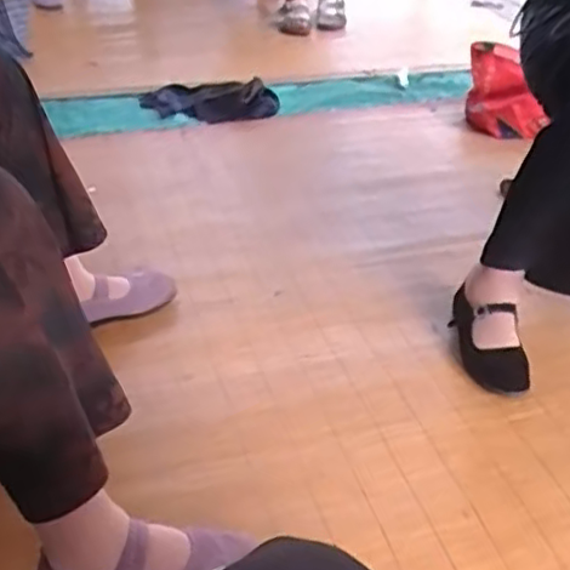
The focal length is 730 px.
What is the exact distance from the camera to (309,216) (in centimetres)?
142.2

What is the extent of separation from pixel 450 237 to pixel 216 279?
0.45 meters

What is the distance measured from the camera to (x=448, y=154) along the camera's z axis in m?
1.69

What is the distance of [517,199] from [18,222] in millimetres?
699

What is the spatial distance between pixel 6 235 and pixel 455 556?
1.904 feet

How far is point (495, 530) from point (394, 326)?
15.64 inches

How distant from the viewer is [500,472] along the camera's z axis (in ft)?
3.00

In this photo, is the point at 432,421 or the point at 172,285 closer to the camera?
the point at 432,421

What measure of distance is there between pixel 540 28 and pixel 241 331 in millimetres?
639

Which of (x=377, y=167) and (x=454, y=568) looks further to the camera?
(x=377, y=167)

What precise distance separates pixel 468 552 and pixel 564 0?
0.82 m

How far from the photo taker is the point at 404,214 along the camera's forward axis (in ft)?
4.71

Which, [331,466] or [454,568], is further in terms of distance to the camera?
[331,466]

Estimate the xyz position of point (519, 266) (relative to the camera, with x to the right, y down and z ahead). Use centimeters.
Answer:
(33.9, -2.7, 106.5)

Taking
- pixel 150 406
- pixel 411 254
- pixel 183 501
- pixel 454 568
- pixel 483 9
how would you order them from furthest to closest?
pixel 483 9 > pixel 411 254 > pixel 150 406 > pixel 183 501 > pixel 454 568

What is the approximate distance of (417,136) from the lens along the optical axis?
69.17 inches

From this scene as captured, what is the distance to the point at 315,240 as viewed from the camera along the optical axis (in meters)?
1.36

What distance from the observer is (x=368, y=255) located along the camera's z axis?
1.33 meters

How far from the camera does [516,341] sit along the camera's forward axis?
106.2 centimetres

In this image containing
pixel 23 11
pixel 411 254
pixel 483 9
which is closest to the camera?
pixel 411 254

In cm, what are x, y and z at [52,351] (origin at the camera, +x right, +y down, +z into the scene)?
(-20.2, 5.8, 63.3)

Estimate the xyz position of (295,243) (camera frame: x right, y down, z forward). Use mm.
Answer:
(19, -76, 1348)

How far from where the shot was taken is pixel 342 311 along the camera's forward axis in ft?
3.89
